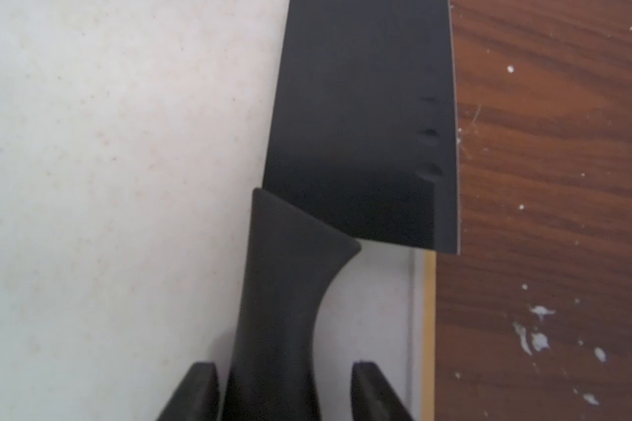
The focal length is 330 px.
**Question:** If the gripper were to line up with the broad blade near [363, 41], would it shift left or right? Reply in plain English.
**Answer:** With the gripper as reference, the broad blade near [363, 41] sits to the right.

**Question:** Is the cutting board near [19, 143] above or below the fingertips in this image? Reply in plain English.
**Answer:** In the image, the cutting board near [19, 143] is above the fingertips.

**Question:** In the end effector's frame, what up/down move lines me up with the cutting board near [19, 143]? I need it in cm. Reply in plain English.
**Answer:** The gripper's vertical error to the cutting board near [19, 143], expressed in its own frame, is 5.0 centimeters up.

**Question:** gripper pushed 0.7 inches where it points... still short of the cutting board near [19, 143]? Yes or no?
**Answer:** Yes

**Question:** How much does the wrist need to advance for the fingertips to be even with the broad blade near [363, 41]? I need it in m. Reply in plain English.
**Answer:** Along where the gripper points, the separation between its tips and the broad blade near [363, 41] is 0.074 meters.

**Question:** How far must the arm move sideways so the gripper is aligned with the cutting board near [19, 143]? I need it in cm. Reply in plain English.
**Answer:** The side offset from the fingertips to the cutting board near [19, 143] works out to 8.5 centimeters left.

